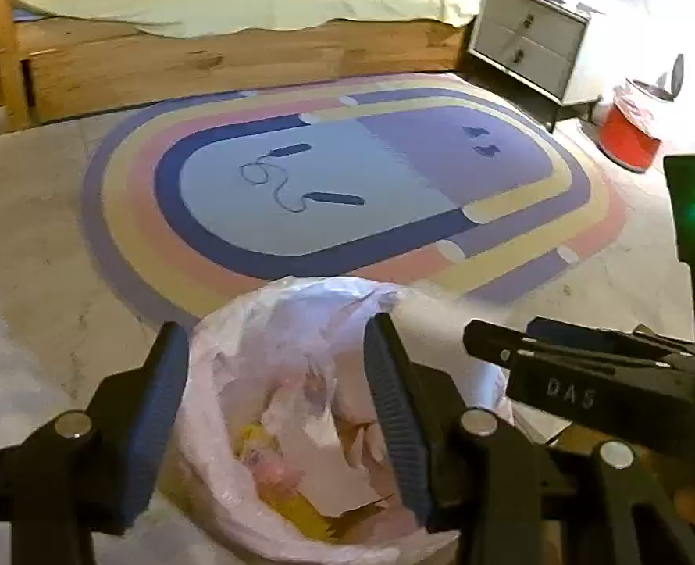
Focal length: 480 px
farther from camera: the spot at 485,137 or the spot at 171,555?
the spot at 485,137
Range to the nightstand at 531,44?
about 140.4 centimeters
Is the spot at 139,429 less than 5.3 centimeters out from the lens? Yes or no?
no
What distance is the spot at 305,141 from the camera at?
about 115.6 centimeters
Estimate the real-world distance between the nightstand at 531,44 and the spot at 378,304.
about 137.3 centimeters
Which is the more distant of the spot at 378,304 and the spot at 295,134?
the spot at 295,134
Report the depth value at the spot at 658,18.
about 127.9 centimeters
